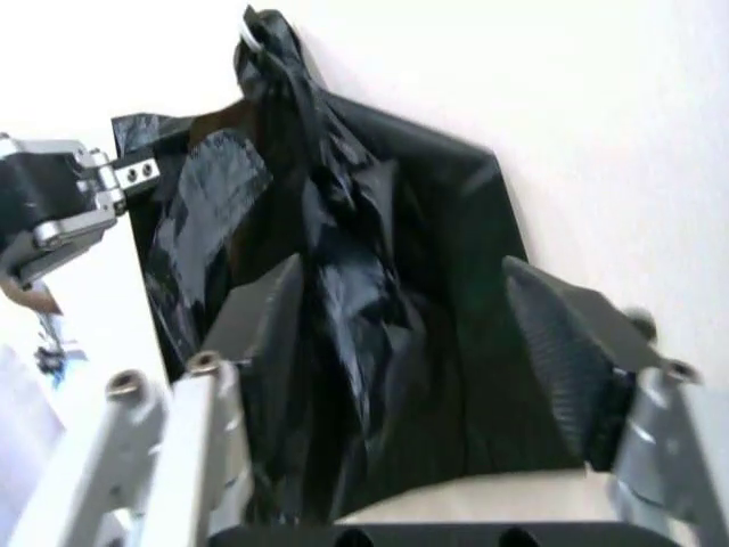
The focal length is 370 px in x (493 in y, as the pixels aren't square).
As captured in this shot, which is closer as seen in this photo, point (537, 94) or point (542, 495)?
point (537, 94)

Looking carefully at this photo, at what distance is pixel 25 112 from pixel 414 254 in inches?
22.03

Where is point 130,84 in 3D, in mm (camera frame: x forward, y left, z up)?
(433, 270, 166)

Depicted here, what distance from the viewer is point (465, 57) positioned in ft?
1.003

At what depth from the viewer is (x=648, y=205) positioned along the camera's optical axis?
0.292 metres

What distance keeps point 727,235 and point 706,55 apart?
4.08 inches

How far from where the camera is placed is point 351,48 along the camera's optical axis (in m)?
0.336

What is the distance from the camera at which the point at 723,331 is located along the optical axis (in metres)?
0.301

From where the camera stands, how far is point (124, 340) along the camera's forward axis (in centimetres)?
59.6

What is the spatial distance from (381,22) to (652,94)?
0.700 ft

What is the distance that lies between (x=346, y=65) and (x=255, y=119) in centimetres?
9.1

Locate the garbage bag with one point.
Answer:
(347, 285)

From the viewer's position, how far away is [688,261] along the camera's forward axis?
294 millimetres

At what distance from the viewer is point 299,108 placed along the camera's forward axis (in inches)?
12.77

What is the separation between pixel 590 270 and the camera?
1.056 feet

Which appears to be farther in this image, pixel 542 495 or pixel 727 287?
pixel 542 495

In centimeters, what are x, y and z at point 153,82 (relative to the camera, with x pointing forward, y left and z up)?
(42.1, 23.6, 16.3)
